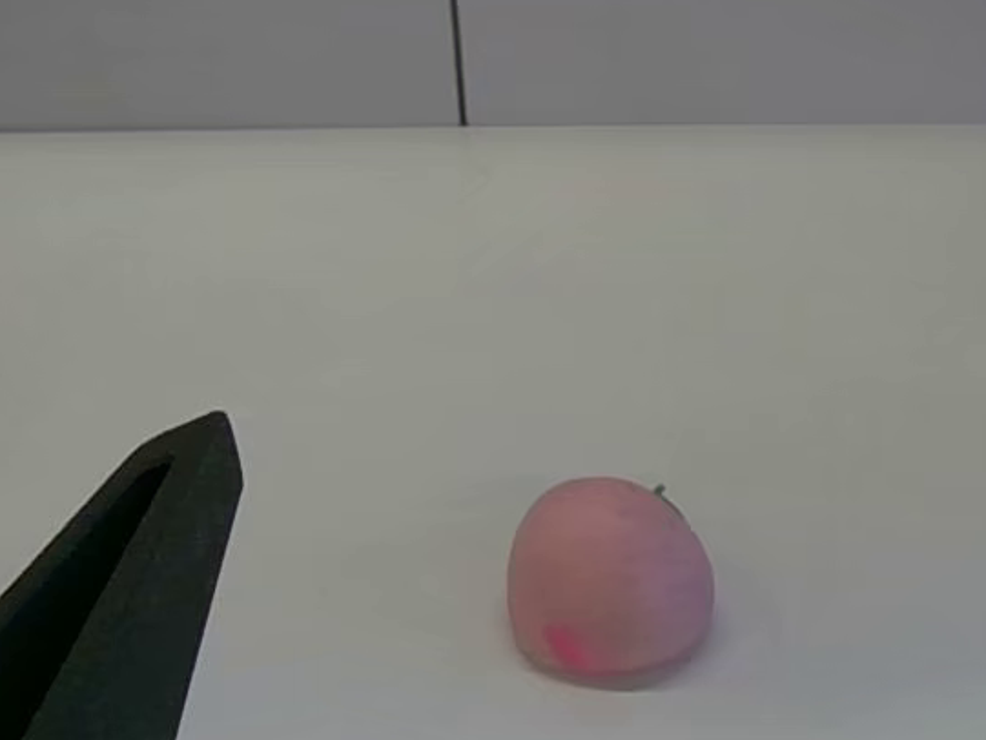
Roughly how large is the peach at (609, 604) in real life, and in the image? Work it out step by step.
Physical span ≈ 6.3 cm
Edge pixels: (609, 476), (609, 688)
Span in pixels = 688 − 476 = 212 px
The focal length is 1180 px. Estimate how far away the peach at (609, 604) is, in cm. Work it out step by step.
Distance from the camera = focal length × physical span / span in pixels = 1180 × 6.3 / 212 = 35.1 cm
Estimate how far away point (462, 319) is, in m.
0.526
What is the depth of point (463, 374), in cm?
49.2
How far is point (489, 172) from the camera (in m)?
0.648
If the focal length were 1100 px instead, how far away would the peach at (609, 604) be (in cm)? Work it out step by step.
Distance from the camera = focal length × physical span / span in pixels = 1100 × 6.3 / 212 = 32.7 cm
